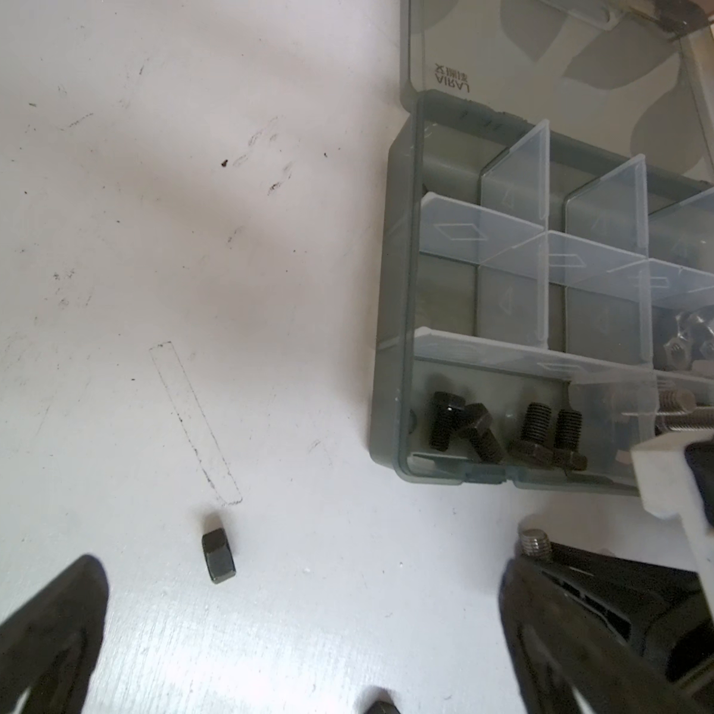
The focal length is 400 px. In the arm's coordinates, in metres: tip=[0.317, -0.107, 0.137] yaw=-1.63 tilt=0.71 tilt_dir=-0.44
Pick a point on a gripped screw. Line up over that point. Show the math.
Gripped screw: pixel (533, 539)
Spot straight below the gripper: (233, 499)
Offset right in the image ≈ 0.189 m
Offset up in the image ≈ -0.030 m
Image right, in the arm's axes = (cos(yaw), sin(yaw)) = (cos(-1.63), sin(-1.63)) = (-0.059, -0.998)
Image up, in the arm's axes = (-sin(yaw), cos(yaw)) = (0.998, -0.059)
Move = offset right * image right + offset up * image up = 0.189 * (-0.059, -0.998) + (-0.030) * (0.998, -0.059) = (-0.041, -0.187) m
Target = tip + move = (0.317, -0.107) + (-0.041, -0.187) = (0.276, -0.294) m
Distance to move = sqrt((-0.041)^2 + (-0.187)^2) = 0.191 m
Lined up before the move (within 0.02 m)? 0.191 >= 0.02, so no
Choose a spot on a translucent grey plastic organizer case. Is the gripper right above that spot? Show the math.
Translucent grey plastic organizer case: pixel (557, 239)
Spot straight below the gripper: (233, 499)
Offset right in the image ≈ 0.166 m
Offset up in the image ≈ 0.131 m
Image right, in the arm's axes = (cos(yaw), sin(yaw)) = (cos(-1.63), sin(-1.63)) = (-0.059, -0.998)
Image up, in the arm's axes = (-sin(yaw), cos(yaw)) = (0.998, -0.059)
Move = offset right * image right + offset up * image up = 0.166 * (-0.059, -0.998) + 0.131 * (0.998, -0.059) = (0.121, -0.173) m
Target = tip + move = (0.317, -0.107) + (0.121, -0.173) = (0.438, -0.280) m
Distance to move = sqrt(0.121^2 + (-0.173)^2) = 0.211 m
Lined up (within 0.02 m)? 0.211 >= 0.02, so no
